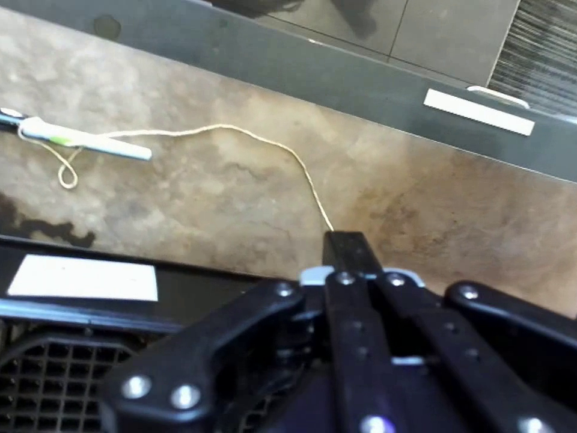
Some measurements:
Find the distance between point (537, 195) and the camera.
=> Somewhere near 46.9 centimeters.
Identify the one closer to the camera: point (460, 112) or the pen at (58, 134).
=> The pen at (58, 134) is nearer the lens.
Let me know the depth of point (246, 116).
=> 35.2 centimeters or so.
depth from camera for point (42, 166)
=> Somewhere near 31.9 centimeters.
